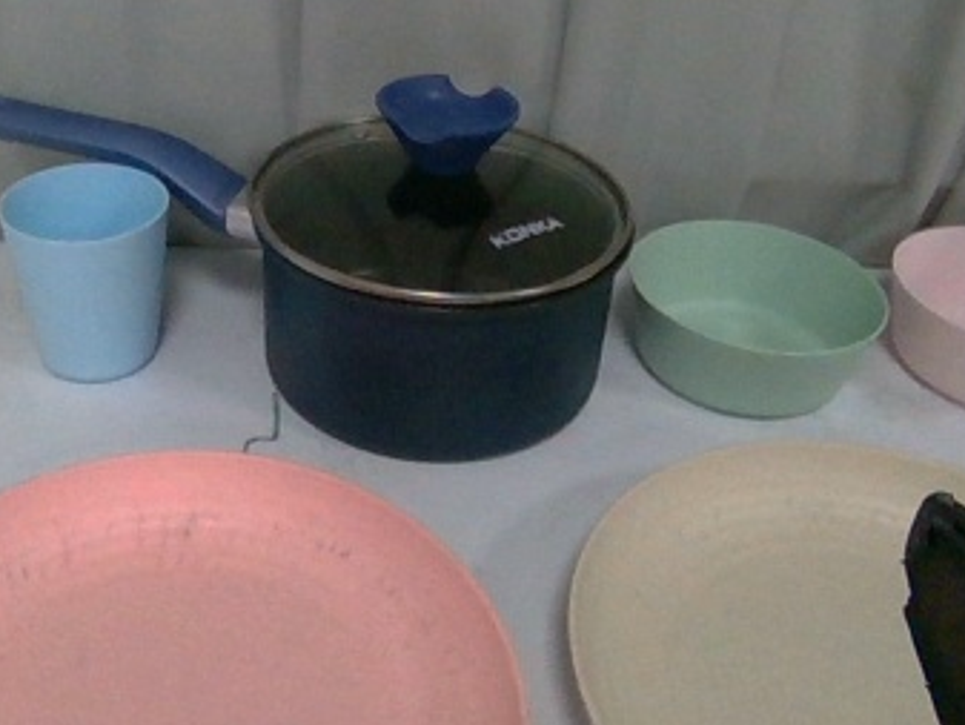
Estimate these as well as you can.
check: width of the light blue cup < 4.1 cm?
no

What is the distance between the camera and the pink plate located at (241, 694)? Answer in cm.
39.1 cm

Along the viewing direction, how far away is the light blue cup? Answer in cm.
52.0 cm

